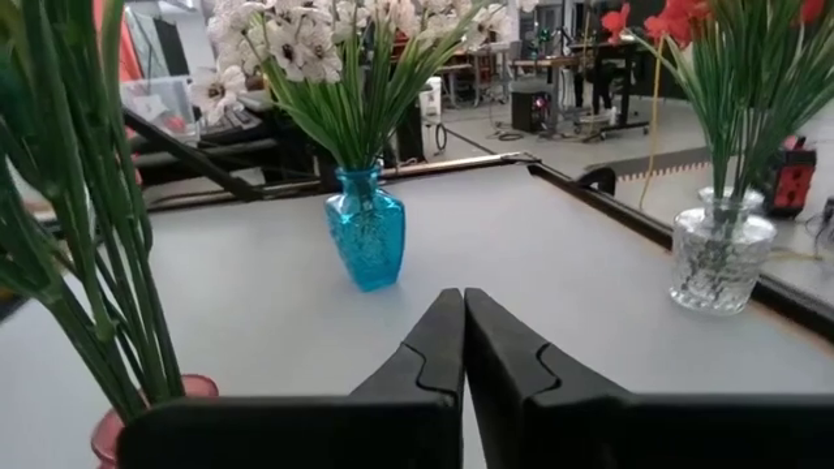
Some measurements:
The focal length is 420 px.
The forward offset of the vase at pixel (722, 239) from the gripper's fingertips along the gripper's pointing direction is 228 mm.
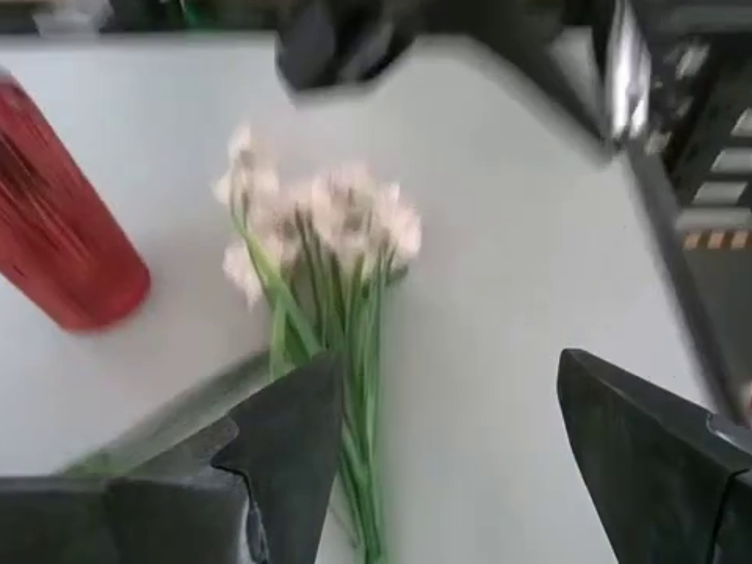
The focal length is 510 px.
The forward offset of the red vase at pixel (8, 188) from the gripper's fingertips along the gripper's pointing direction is 97 mm.
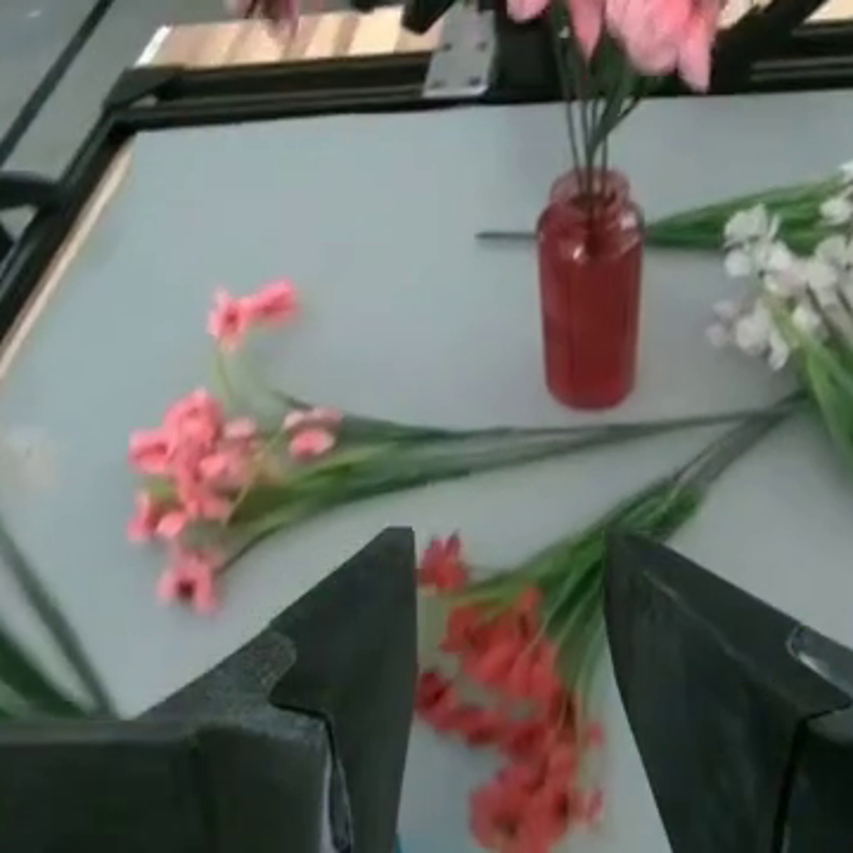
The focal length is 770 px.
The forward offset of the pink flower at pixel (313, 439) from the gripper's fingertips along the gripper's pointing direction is 317 mm.
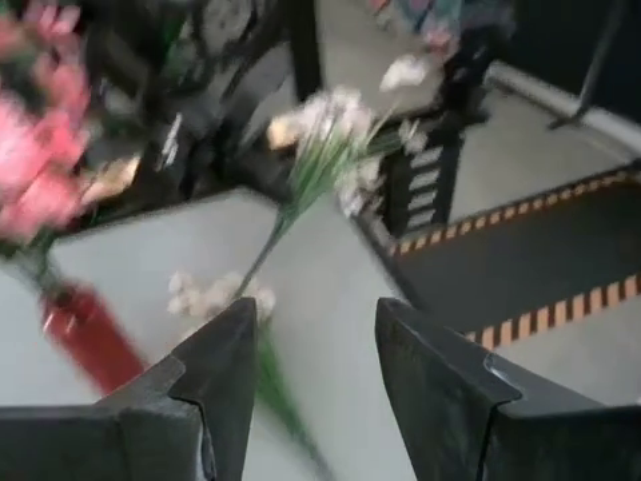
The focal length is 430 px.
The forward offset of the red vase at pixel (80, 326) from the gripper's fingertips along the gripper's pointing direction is 211 mm.
